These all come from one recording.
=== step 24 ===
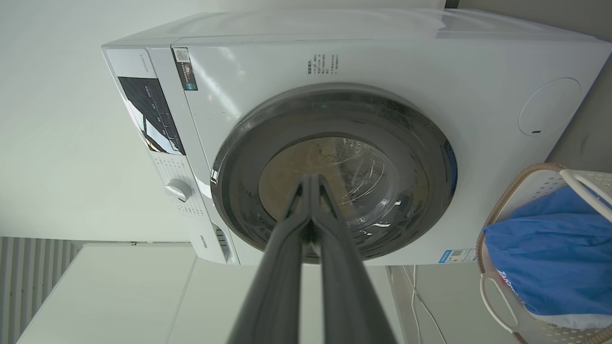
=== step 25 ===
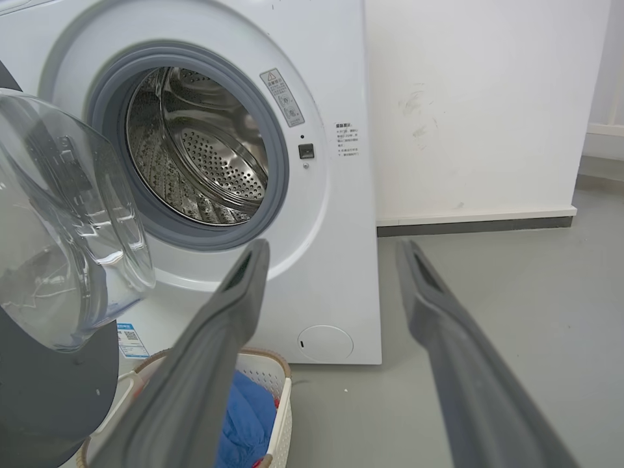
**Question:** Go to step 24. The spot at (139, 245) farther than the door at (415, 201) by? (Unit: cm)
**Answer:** roughly 106.7 centimeters

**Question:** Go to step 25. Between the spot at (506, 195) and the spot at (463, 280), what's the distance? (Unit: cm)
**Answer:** roughly 36.3 centimeters

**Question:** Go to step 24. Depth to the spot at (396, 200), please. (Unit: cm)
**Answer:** roughly 54.1 centimeters

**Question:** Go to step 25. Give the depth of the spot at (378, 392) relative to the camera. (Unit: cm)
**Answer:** roughly 64.5 centimeters

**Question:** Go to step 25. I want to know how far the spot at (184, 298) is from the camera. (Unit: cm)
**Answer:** roughly 64.6 centimeters

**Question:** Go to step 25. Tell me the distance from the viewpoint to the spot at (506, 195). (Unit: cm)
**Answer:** roughly 103.6 centimeters

